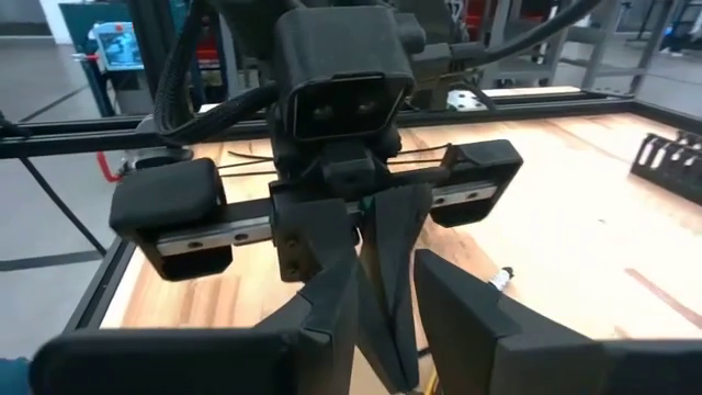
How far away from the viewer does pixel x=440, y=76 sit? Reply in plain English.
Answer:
It's about 6.7 inches away.
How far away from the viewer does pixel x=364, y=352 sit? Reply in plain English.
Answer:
It's about 5.6 inches away.
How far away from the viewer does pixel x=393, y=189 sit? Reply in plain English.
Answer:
It's about 6.6 inches away.
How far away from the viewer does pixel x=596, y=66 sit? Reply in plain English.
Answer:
It's about 112.4 inches away.
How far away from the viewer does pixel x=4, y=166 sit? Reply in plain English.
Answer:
It's about 80.9 inches away.
